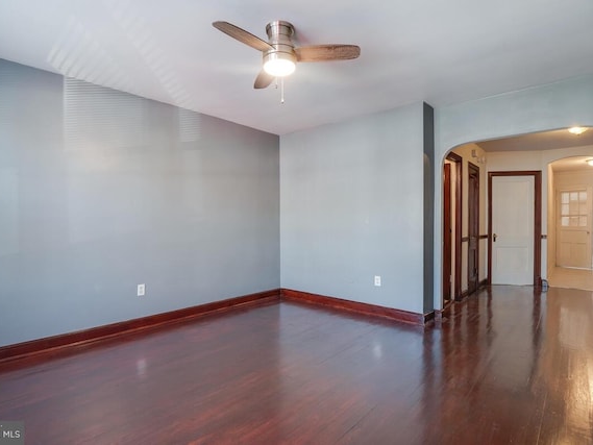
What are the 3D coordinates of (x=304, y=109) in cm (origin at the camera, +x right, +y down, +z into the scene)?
(10, -137, 401)

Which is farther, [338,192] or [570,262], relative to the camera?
[570,262]

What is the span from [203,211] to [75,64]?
1.98 metres

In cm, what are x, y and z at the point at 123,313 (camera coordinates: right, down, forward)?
(-183, 96, 340)

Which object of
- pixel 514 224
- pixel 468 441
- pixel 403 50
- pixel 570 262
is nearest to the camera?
pixel 468 441

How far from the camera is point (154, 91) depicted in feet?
11.0

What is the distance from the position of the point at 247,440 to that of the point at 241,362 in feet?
3.31

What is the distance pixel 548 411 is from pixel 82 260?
151 inches

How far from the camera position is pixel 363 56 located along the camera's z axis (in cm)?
271

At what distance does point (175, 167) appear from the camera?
12.7 ft

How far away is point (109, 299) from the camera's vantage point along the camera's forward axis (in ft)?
10.8

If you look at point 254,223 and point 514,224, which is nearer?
point 254,223

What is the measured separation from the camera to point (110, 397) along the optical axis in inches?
84.5

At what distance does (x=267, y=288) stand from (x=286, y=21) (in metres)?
3.68

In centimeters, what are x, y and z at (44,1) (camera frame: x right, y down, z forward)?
(-158, -138, 200)

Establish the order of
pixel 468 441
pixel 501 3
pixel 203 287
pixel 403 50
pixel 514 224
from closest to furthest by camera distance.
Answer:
pixel 468 441 < pixel 501 3 < pixel 403 50 < pixel 203 287 < pixel 514 224

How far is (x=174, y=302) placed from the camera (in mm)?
3835

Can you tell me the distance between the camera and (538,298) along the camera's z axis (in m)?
5.05

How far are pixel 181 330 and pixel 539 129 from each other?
13.8 feet

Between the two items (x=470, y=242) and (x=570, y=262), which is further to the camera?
(x=570, y=262)

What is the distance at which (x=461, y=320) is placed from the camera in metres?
3.96

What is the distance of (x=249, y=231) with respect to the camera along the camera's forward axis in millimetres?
4752

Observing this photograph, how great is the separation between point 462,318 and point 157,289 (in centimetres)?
363
